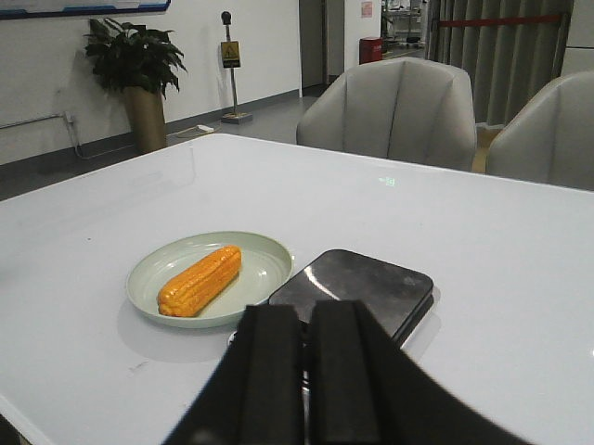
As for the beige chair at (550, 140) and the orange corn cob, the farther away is the beige chair.
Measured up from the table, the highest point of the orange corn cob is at 4.8 centimeters.
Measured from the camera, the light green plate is 59.0 centimeters away.
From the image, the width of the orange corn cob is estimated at 4.4 centimeters.
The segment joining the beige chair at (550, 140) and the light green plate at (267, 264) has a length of 77.6 centimeters.
